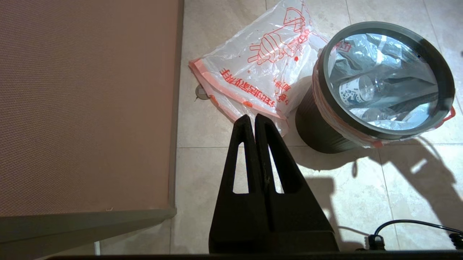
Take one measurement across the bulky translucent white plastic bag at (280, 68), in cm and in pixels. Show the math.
Real span: about 40.9 cm
Edge pixels: (221, 108), (326, 38)
Apparent span = sqrt((326 - 221)^2 + (108 - 38)^2) = 126 px
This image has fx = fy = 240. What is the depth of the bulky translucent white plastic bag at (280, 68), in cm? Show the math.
Distance from the camera = focal length * real span / apparent span = 240 * 40.9 / 126 = 77.9 cm
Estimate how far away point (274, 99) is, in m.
0.705
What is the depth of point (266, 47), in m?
0.746
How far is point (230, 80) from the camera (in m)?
0.735
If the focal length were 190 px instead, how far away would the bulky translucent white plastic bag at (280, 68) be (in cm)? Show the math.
Distance from the camera = focal length * real span / apparent span = 190 * 40.9 / 126 = 61.7 cm
